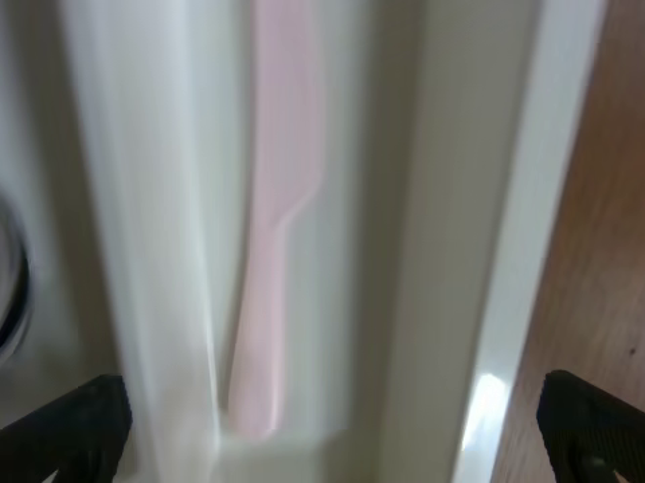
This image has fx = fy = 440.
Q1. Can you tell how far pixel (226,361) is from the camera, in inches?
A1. 6.6 in

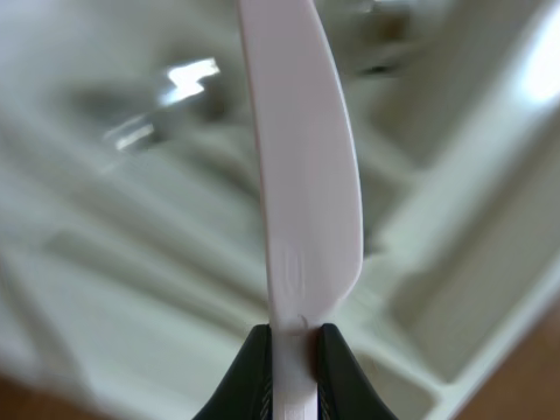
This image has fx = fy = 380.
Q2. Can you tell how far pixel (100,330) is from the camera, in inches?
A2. 8.8 in

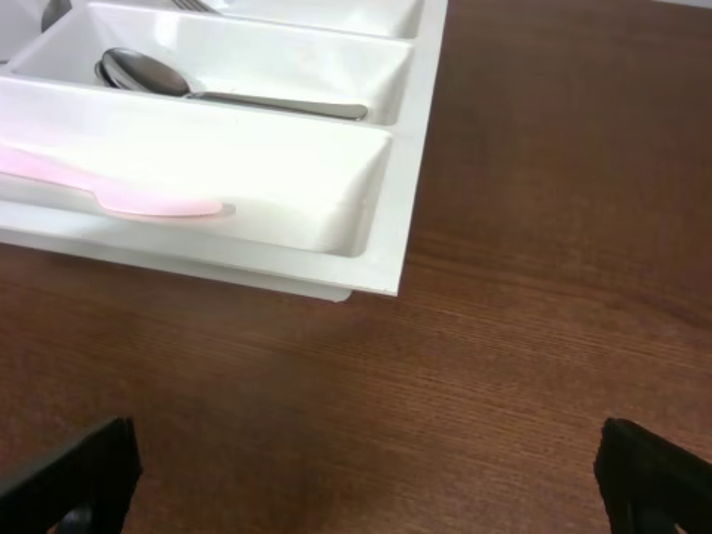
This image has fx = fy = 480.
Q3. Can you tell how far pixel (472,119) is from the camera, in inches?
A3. 14.2 in

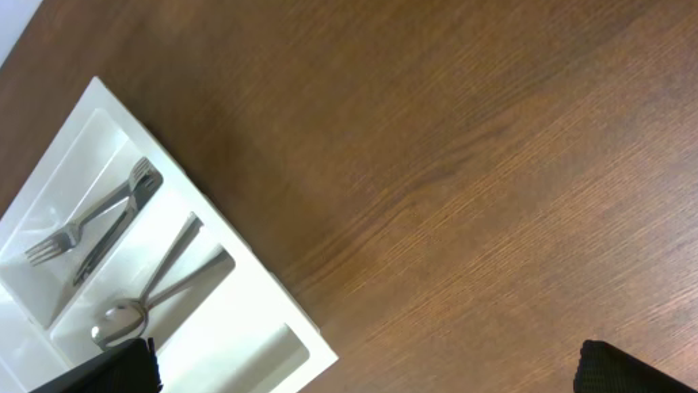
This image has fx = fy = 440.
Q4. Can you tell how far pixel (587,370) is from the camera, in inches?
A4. 3.5 in

